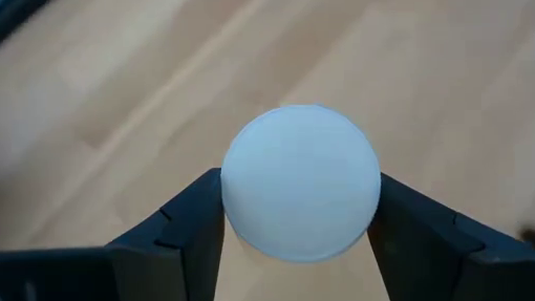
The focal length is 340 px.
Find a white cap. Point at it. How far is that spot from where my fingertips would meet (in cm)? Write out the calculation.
Where the fingertips would meet: pixel (297, 190), depth ≈ 11.0 cm
White cap: pixel (301, 166), depth ≈ 9.5 cm
Forward = object depth − fingertip depth = 9.5 − 11.0 = -1.5 cm
Right of the fingertips ≈ 0.0 cm
Down from the fingertips ≈ -0.9 cm
Straight-line distance = √(forward² + right² + down²) = √((-1.5)² + 0.0² + (-0.9)²) = 1.7 cm
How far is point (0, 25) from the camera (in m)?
0.323
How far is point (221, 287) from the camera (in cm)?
29.4
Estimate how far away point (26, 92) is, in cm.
32.0
